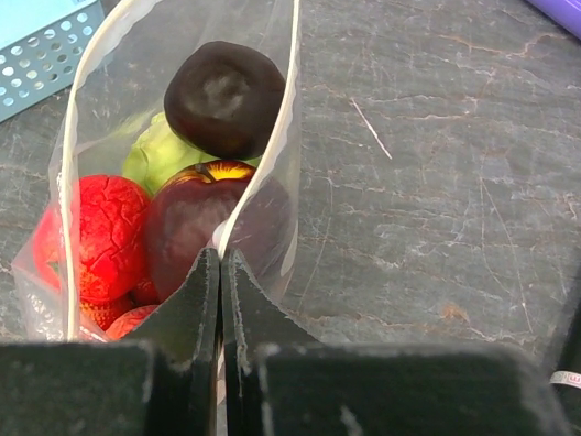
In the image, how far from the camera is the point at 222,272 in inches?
4.76

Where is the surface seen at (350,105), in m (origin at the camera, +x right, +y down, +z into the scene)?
(0.052, -0.102, 0.436)

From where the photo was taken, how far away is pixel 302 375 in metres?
0.03

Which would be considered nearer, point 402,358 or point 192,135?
point 402,358

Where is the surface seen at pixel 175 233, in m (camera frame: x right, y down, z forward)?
(-0.051, 0.007, 0.207)

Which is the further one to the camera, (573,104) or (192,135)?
(573,104)

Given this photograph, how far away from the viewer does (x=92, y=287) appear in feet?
0.74

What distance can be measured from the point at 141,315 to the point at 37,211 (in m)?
0.20

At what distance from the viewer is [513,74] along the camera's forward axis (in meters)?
0.46

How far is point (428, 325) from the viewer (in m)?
0.37

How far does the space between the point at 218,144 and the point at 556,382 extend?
0.892 ft

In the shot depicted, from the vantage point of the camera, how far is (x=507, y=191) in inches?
16.39

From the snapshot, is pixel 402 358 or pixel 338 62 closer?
pixel 402 358

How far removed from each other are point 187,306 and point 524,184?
391 millimetres

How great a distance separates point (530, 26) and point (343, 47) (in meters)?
0.18

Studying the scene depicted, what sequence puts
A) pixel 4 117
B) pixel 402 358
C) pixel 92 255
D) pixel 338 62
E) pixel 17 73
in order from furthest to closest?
pixel 338 62 > pixel 4 117 > pixel 17 73 > pixel 92 255 > pixel 402 358

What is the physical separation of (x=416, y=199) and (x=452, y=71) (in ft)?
0.46

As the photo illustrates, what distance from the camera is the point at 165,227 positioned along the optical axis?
210 mm

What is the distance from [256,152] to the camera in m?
0.24

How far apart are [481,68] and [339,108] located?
14.2 cm

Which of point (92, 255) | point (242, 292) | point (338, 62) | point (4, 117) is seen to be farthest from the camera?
point (338, 62)

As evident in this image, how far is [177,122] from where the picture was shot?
0.750 feet

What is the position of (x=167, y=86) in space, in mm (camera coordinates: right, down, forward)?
(-62, -66, 230)
